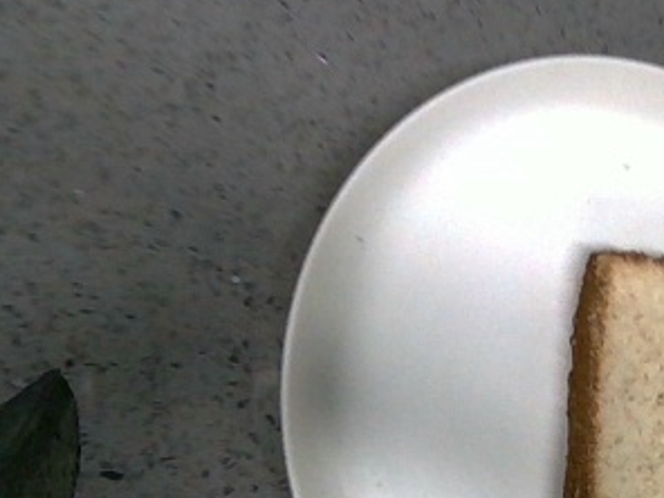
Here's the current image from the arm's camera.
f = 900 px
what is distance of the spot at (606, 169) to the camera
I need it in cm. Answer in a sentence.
The spot at (606, 169) sits about 26.5 centimetres away.
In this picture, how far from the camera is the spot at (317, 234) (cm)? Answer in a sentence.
I'd say 22.2 centimetres.
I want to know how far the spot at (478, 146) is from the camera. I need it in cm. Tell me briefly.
About 25.1 centimetres.
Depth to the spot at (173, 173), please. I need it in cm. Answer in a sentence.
It's 23.2 centimetres away.
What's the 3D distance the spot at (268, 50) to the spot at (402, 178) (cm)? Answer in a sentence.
It comes to 5.2 centimetres.
